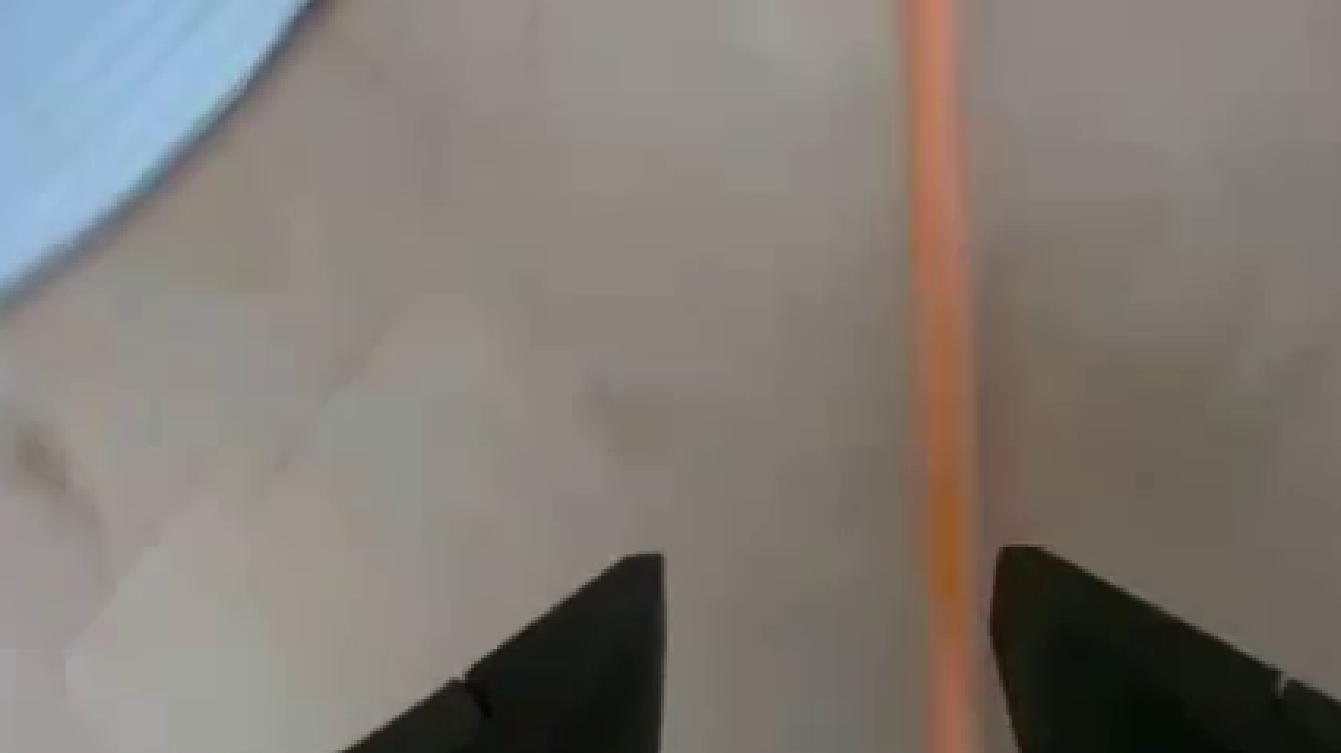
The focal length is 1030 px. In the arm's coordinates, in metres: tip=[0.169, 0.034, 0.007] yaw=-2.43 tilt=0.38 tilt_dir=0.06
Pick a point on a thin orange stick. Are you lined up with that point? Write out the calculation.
Thin orange stick: pixel (934, 314)
Where the gripper would land: (857, 547)
Gap right in the picture ≈ 0.008 m
Gap up in the picture ≈ 0.029 m
Picture right, in the arm's axes = (cos(yaw), sin(yaw)) = (cos(-2.43), sin(-2.43)) = (-0.757, -0.653)
Picture up, in the arm's axes = (-sin(yaw), cos(yaw)) = (0.653, -0.757)
Move = gap right × picture right + gap up × picture up = 0.008 × (-0.757, -0.653) + 0.029 × (0.653, -0.757) = (0.013, -0.027) m
New position = tip + move = (0.169, 0.034) + (0.013, -0.027) = (0.182, 0.007) m
Length of the move = √(0.013² + (-0.027)²) = 0.030 m
Lined up (within 0.02 m)? 0.030 ≥ 0.02, so no
